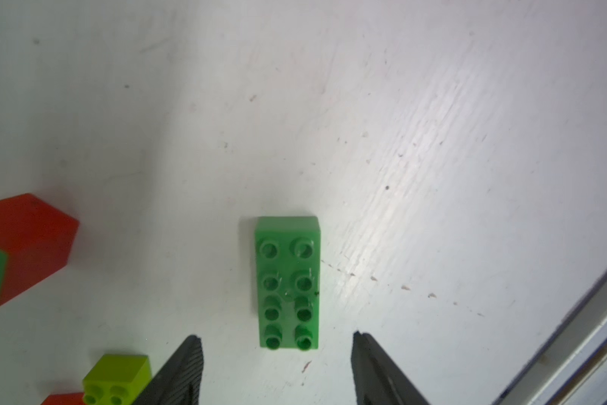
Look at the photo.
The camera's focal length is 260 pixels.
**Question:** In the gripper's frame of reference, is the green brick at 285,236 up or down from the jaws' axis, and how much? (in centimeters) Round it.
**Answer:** up 2 cm

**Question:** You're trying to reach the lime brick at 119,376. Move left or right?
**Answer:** left

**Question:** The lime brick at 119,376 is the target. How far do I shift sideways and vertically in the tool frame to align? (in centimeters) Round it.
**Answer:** left 10 cm, down 7 cm

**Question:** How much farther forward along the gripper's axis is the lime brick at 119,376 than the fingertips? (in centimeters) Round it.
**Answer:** around 3 cm

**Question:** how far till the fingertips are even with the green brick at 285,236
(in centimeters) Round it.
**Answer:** around 4 cm

